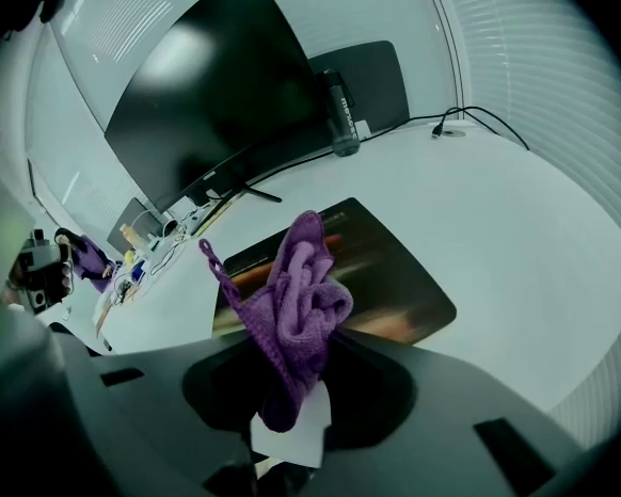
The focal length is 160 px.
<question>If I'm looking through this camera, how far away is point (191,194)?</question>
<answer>52.6 cm</answer>
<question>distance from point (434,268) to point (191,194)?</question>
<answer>74.1 cm</answer>
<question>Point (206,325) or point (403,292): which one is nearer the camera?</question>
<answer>point (403,292)</answer>
